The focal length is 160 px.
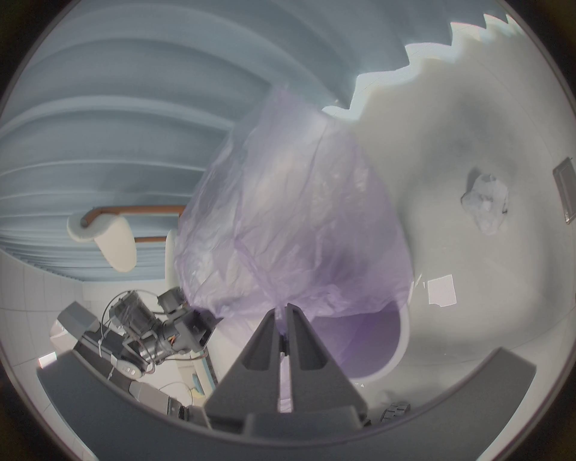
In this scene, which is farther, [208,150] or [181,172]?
[181,172]

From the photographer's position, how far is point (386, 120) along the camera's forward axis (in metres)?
0.326

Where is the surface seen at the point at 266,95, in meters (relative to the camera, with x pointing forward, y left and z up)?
(0.355, 0.060, 0.387)

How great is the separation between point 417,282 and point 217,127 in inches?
28.91

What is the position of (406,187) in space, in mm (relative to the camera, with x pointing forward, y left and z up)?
(310, -286, 104)

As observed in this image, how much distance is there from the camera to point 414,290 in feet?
0.950

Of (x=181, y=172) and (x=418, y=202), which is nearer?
(x=418, y=202)

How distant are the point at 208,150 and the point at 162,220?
1.862 ft

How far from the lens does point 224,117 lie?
33.3cm

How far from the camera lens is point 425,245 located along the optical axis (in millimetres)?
278

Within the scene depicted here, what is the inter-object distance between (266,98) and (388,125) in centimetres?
34.9

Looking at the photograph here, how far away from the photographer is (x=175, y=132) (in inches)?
14.56

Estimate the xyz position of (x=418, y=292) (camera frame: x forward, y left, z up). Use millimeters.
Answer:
(282, -308, -144)

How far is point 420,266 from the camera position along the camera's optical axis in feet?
0.937

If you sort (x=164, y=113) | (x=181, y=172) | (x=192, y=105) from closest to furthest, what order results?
(x=192, y=105) → (x=164, y=113) → (x=181, y=172)

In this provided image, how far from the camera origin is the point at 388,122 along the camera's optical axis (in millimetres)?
323

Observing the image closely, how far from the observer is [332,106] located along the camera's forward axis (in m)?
0.419

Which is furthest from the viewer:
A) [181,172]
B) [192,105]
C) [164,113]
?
[181,172]

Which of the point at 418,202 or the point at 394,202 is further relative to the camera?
the point at 394,202

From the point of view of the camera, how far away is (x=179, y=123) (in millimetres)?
364

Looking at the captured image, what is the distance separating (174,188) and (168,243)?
25.2 cm

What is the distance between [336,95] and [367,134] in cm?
14.2

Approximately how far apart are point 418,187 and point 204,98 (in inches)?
21.78
